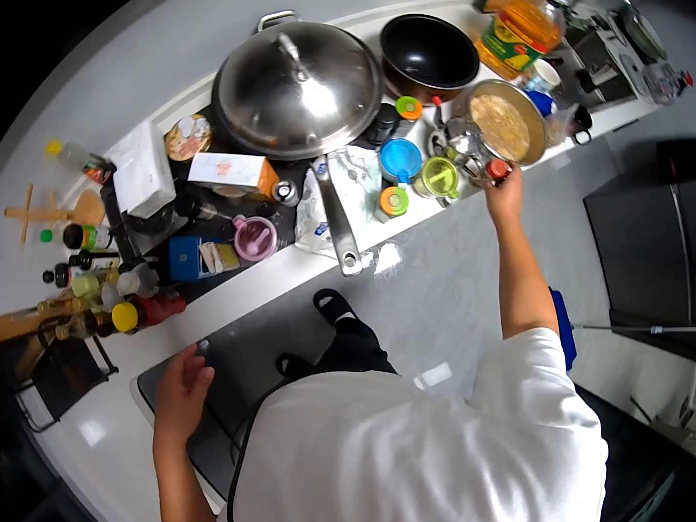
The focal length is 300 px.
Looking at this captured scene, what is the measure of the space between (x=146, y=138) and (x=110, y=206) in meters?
0.273

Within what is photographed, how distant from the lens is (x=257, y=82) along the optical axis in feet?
1.420

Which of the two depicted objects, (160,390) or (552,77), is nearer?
(160,390)

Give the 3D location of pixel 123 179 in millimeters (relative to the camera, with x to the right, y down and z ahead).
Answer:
(-489, -193, 510)

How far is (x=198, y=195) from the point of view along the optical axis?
0.637m

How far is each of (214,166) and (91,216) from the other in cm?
48.6

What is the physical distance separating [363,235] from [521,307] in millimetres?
367

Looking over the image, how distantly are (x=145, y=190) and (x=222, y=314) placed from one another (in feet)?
1.102

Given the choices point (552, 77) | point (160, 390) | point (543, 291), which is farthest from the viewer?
point (552, 77)

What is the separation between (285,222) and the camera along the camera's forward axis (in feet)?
2.167

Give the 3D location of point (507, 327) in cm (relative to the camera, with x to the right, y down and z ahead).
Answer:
(24.9, 9.9, 41.2)

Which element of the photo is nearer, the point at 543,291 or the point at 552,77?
the point at 543,291

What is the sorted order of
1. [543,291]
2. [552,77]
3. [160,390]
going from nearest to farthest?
[160,390] → [543,291] → [552,77]

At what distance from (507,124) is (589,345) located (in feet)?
5.447

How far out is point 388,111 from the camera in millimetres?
538

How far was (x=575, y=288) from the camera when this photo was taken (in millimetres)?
1448

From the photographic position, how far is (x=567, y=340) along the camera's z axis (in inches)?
52.76

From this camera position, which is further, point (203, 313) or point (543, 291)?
point (203, 313)

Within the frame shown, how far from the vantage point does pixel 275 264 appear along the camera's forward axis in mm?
657

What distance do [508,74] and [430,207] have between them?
51.3cm

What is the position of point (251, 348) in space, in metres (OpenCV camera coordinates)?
(-0.514, 0.461, 1.498)

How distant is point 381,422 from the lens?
0.903ft

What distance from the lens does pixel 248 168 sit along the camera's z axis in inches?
18.71
